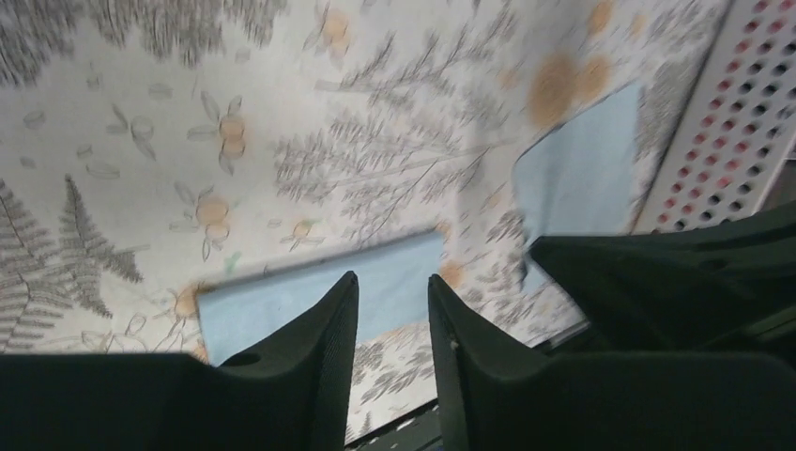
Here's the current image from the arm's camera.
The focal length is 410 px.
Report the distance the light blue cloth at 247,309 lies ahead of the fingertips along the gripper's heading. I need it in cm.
1.6 centimeters
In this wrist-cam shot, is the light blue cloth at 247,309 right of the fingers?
no
